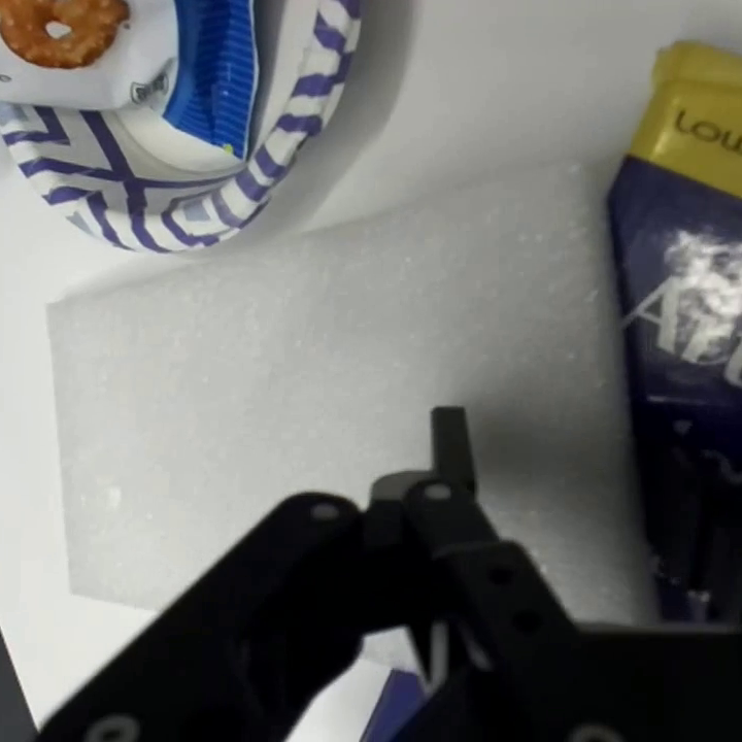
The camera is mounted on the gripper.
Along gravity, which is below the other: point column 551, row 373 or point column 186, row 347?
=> point column 186, row 347
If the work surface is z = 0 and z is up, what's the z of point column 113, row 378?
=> 2.0 cm
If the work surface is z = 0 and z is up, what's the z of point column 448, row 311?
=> 4.3 cm
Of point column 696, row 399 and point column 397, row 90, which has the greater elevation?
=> point column 696, row 399
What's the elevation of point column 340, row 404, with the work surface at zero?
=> 4.0 cm
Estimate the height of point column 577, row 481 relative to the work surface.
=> 5.1 cm
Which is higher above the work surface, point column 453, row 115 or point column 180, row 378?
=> point column 180, row 378
